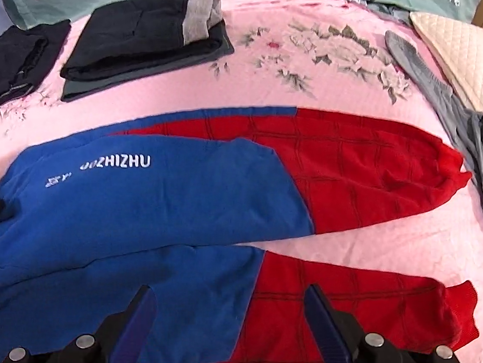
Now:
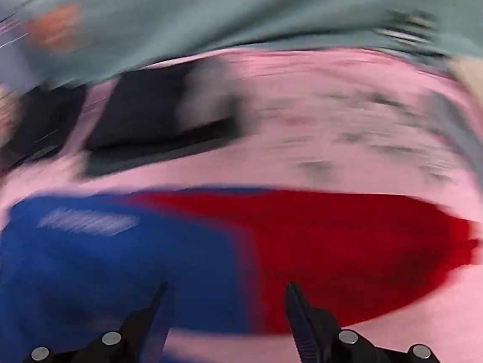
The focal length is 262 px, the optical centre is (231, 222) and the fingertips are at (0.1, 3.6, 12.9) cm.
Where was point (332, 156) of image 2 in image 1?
[307, 76]
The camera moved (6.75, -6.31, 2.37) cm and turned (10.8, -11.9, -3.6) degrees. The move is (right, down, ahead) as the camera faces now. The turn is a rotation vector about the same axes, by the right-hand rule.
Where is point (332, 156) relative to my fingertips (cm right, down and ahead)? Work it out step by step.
In image 1: (307, 76)
Lens distortion: too large to triangulate
Depth ~ 29.4 cm
Right of the camera ~ 12.2 cm
Down from the camera ~ -8.0 cm
Offset = (right, down, depth) - fingertips = (12.2, -8.0, 29.4) - (0.1, 3.6, 12.9) = (12.1, -11.6, 16.5) cm
If I closed now, would that point be between the fingertips? no
